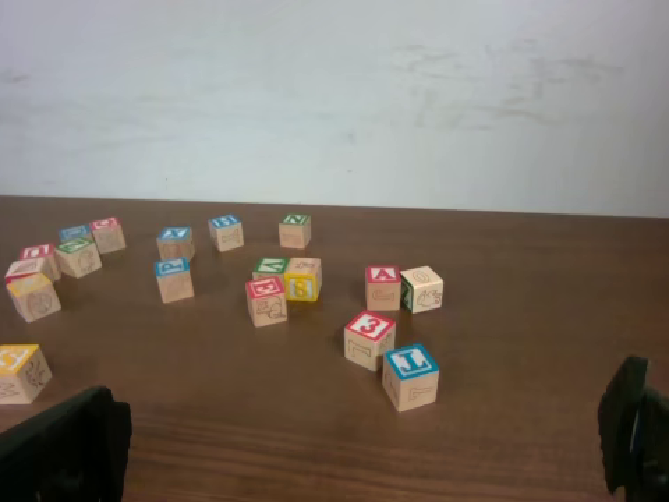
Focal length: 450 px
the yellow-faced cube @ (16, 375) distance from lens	31 centimeters.
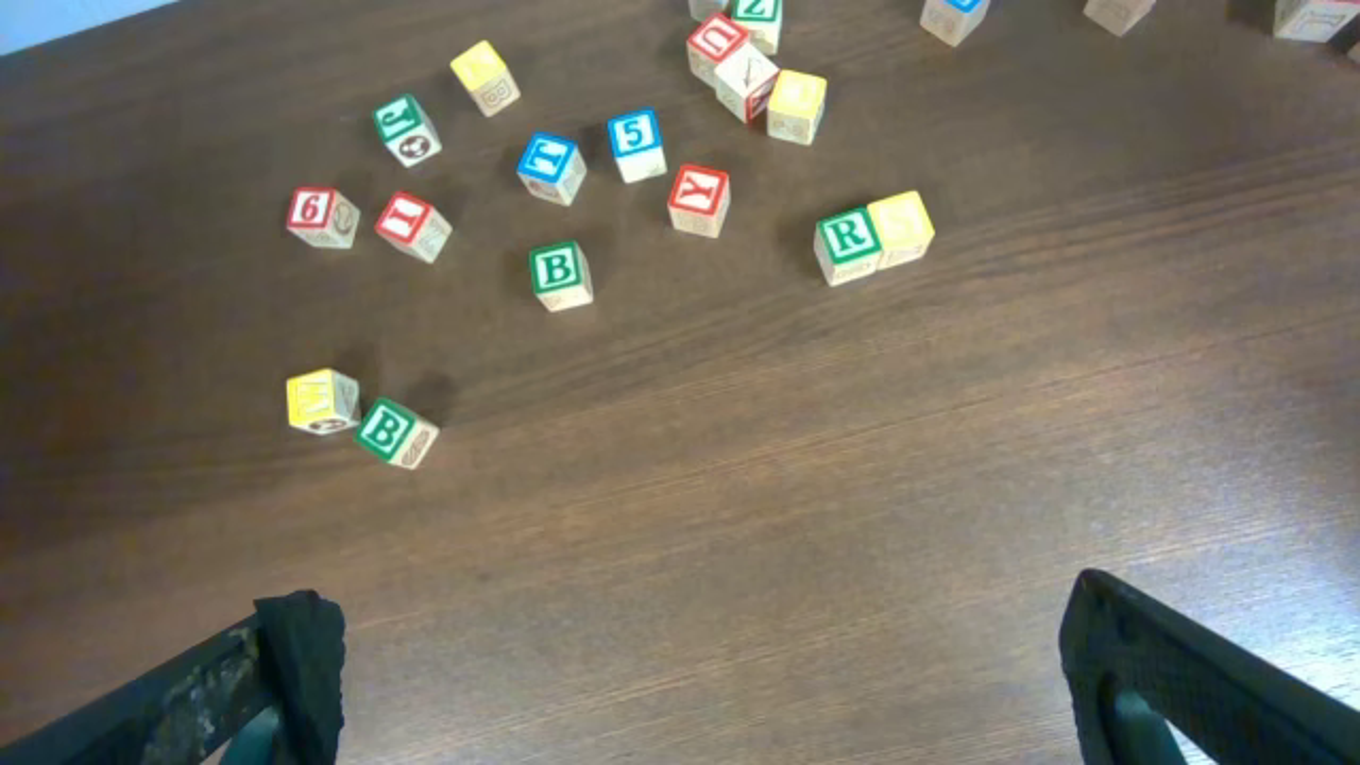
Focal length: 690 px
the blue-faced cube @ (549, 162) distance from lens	44 centimeters.
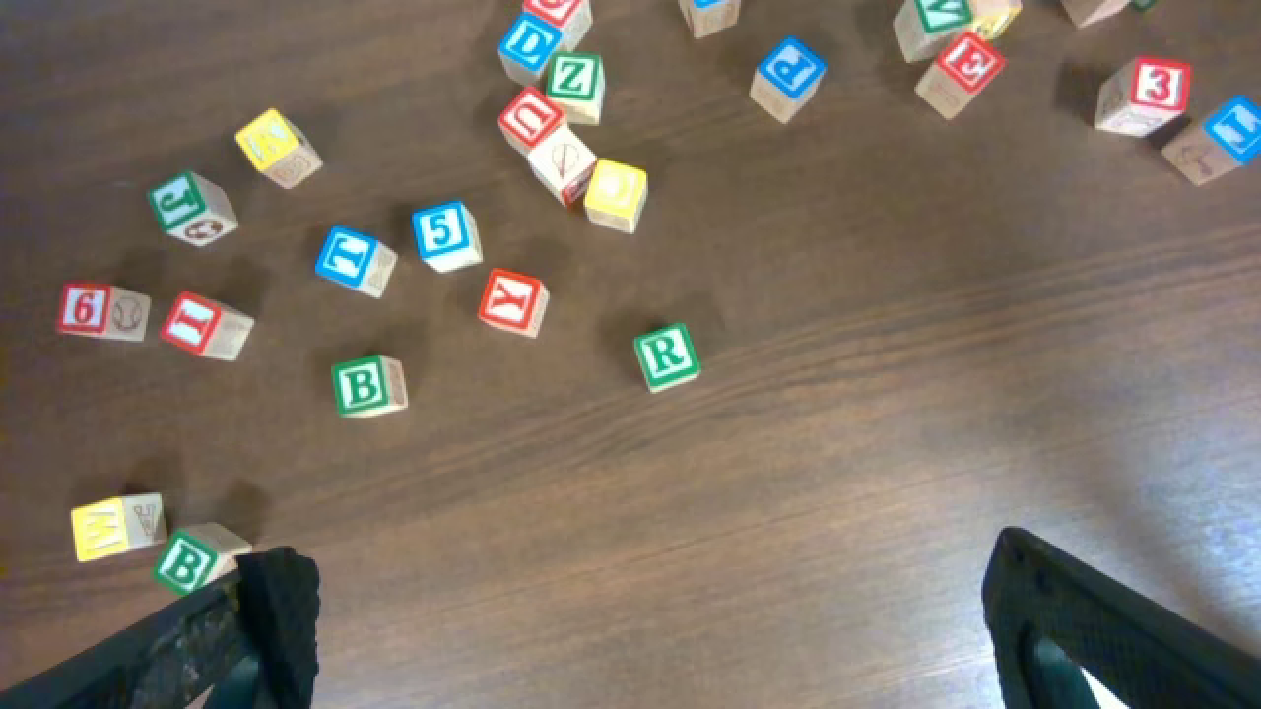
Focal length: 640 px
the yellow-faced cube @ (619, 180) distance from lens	37 centimeters.
